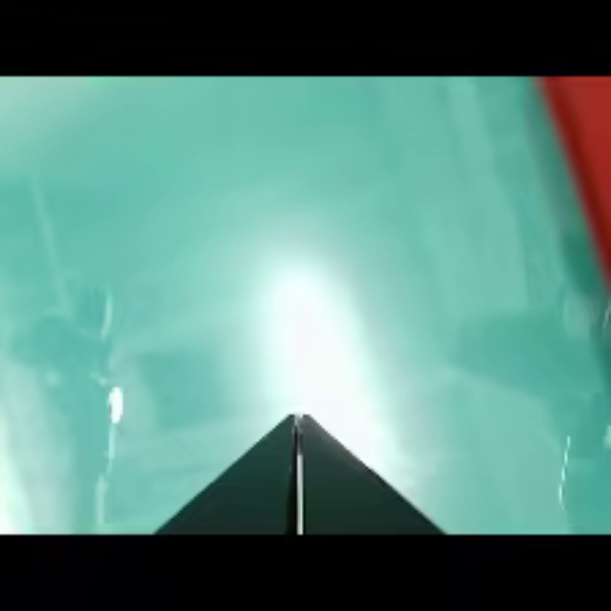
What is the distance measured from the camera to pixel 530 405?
298 millimetres

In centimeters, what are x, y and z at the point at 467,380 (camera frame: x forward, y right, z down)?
(30.7, 9.9, 2.0)

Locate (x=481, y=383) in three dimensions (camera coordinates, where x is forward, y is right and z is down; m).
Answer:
(0.305, 0.105, 0.021)

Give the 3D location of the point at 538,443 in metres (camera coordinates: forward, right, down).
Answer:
(0.298, 0.130, 0.049)

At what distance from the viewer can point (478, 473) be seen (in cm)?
30.8

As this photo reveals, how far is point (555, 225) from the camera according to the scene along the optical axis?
0.288 metres

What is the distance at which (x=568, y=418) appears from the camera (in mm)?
292

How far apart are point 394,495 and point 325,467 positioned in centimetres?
1.8

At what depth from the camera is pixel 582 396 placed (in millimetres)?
290

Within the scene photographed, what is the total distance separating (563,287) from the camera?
289 millimetres

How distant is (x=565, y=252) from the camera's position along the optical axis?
0.287 meters

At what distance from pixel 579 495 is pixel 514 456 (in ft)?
0.106

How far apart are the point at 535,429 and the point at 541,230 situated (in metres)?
0.094

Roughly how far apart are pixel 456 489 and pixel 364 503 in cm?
21.5

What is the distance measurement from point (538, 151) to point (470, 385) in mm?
114

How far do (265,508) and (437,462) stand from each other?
22.2cm

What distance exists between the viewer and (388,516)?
111mm

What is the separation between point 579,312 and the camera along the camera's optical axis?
288 mm
